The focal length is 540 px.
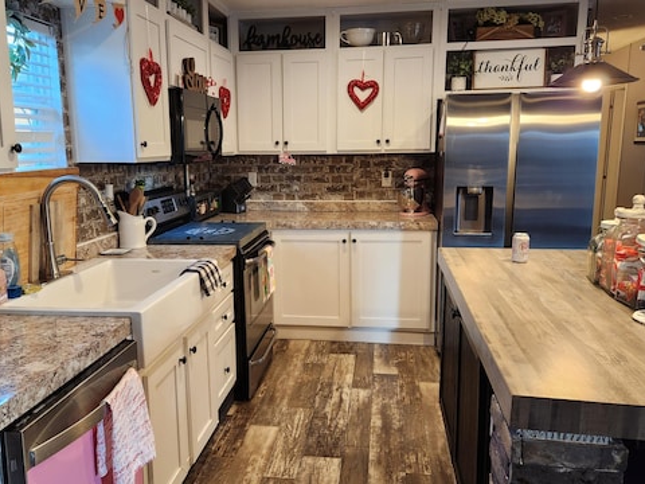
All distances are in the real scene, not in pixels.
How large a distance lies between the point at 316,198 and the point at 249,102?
0.93 m

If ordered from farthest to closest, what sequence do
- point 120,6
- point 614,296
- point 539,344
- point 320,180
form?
1. point 320,180
2. point 120,6
3. point 614,296
4. point 539,344

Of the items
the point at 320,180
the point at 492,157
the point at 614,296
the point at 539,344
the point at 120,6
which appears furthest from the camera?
the point at 320,180

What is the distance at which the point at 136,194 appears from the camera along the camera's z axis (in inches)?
112

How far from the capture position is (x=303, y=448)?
2680 mm

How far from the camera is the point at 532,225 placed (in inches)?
144

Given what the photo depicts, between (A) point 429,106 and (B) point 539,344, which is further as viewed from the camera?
(A) point 429,106

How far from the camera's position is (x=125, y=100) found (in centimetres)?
246

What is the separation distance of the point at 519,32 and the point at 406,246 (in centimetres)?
171

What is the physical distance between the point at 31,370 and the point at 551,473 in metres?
1.21

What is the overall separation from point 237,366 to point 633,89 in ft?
17.7

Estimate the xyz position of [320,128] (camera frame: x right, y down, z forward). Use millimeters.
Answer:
(-17, -862, 4138)

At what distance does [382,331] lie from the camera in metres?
4.09

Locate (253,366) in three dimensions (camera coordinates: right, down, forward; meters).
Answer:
(-0.41, 0.73, 3.18)

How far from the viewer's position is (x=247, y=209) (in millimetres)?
4497

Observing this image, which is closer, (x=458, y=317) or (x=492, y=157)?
(x=458, y=317)

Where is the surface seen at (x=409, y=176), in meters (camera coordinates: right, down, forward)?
(0.64, -0.48, 4.09)

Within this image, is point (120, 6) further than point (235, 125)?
No

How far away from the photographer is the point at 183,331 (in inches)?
83.6

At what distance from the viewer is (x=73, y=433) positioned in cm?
128

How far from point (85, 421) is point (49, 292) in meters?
0.82

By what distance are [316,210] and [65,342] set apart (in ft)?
10.3

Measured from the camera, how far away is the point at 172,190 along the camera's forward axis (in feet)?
11.4
